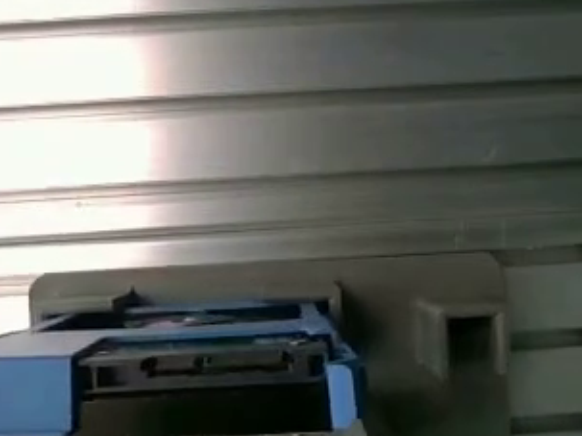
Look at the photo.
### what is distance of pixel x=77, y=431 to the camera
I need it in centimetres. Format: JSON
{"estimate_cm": 20.0}

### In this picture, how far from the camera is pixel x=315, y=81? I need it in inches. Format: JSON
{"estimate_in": 14.0}

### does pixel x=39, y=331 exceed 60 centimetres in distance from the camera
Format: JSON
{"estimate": false}

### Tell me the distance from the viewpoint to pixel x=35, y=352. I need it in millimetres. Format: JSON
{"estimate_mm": 203}

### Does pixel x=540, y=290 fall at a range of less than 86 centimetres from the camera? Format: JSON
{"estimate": true}

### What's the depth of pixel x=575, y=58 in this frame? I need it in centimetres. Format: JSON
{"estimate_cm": 35.7}

